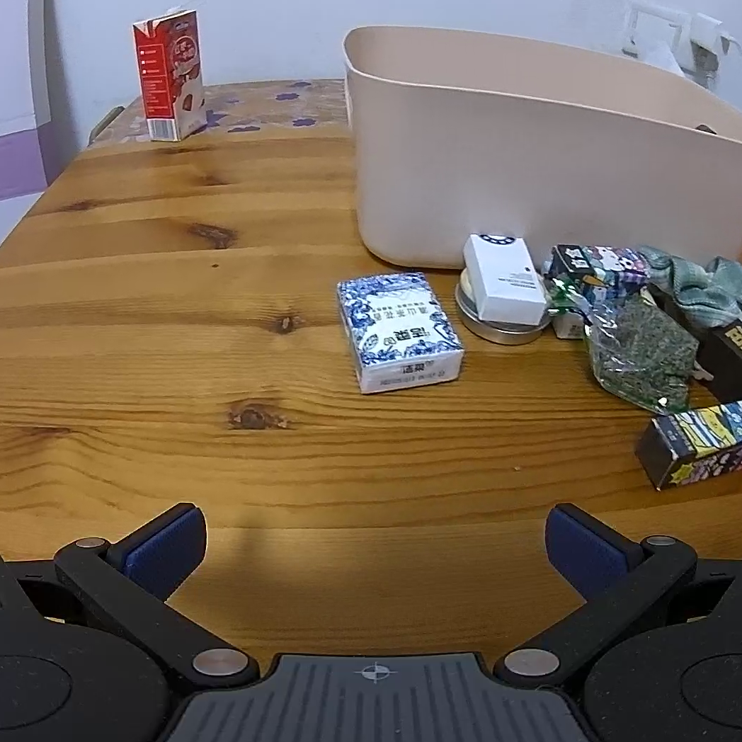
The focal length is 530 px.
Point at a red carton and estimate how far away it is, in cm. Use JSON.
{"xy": [169, 82], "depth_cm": 40.9}
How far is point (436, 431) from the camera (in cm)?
23.2
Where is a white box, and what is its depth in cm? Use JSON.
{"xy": [506, 279], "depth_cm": 25.0}
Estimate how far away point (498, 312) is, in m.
0.245
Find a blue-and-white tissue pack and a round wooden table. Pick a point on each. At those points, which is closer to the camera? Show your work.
Blue-and-white tissue pack: at (399, 333), depth ≈ 24.1 cm
Round wooden table: at (166, 343), depth ≈ 26.5 cm
Compare the depths: 24.1 < 26.5
Closer: blue-and-white tissue pack
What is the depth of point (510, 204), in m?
0.262
